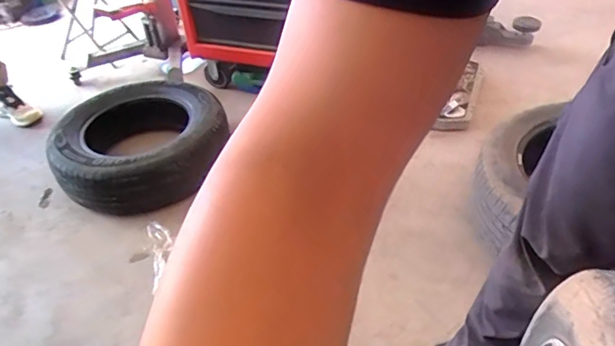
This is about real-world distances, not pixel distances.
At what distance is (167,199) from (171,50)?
815mm

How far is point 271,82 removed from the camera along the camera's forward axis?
0.811ft

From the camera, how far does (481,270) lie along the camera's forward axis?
4.090 ft

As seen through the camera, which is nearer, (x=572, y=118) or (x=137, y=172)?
(x=572, y=118)

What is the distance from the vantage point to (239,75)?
6.431 feet

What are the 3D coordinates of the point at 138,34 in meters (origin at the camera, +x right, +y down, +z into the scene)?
(-0.763, -0.624, 2.176)

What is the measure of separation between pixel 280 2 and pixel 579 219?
5.481ft

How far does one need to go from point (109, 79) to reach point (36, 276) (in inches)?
44.93

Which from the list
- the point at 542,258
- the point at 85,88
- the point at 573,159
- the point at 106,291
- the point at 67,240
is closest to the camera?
the point at 573,159

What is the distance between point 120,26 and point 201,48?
1.683ft

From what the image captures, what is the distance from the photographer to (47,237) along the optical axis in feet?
4.804

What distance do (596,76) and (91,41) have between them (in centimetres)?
231.2

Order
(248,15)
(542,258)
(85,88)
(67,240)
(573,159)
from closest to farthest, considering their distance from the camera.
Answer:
1. (573,159)
2. (542,258)
3. (67,240)
4. (248,15)
5. (85,88)

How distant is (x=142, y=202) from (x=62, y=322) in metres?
0.394

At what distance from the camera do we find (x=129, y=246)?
55.37 inches

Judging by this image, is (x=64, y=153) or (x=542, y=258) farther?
(x=64, y=153)

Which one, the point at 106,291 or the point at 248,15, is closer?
the point at 106,291

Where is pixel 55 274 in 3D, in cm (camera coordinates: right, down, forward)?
(-69.8, 28.1, 133.9)

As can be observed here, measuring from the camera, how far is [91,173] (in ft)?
4.675

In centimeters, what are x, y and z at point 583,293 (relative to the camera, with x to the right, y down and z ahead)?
(29.5, 12.9, 51.6)

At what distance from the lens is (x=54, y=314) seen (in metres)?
1.234

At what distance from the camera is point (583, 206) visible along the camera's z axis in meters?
0.665

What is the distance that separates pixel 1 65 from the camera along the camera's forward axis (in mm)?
2146
